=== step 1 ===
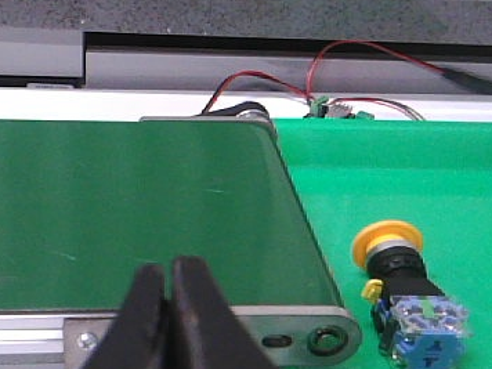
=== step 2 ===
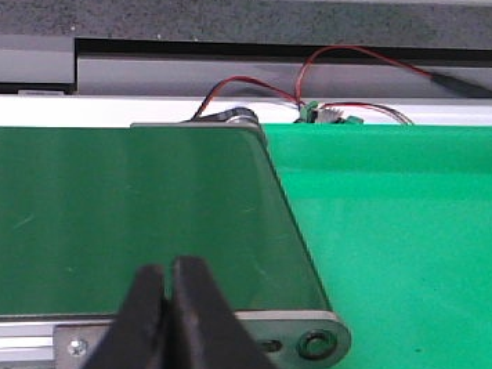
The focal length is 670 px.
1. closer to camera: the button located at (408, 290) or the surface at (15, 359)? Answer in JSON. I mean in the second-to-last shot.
{"estimate": "surface at (15, 359)"}
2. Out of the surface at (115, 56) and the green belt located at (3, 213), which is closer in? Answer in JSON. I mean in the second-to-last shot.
{"estimate": "green belt located at (3, 213)"}
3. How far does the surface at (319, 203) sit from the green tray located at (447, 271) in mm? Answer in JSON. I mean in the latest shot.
{"estimate_mm": 83}
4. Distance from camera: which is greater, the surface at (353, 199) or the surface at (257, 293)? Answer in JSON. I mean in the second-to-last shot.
{"estimate": "surface at (353, 199)"}
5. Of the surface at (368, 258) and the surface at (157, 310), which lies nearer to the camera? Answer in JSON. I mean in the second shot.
{"estimate": "surface at (157, 310)"}
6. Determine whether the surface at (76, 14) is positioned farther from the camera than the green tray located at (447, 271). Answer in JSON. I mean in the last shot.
{"estimate": true}
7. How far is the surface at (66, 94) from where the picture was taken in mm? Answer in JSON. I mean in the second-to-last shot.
{"estimate_mm": 495}
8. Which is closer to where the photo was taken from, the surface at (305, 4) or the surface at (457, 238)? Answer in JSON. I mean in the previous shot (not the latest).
{"estimate": "surface at (457, 238)"}
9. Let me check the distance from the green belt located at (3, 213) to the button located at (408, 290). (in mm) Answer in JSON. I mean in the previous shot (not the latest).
{"estimate_mm": 187}
